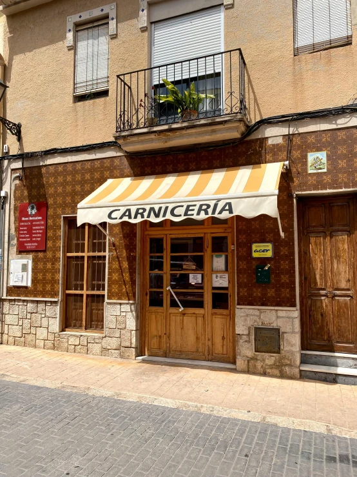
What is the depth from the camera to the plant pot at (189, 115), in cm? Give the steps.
Edge pixels: (181, 115), (197, 113)
Real size parallel to the image plane ≈ 30.6 cm
Apparent size = sqrt((197 - 181)^2 + (115 - 113)^2) = 16 px
Focal length ≈ 350 px
Distance = focal length * real size / apparent size = 350 * 30.6 / 16 = 669.4 cm
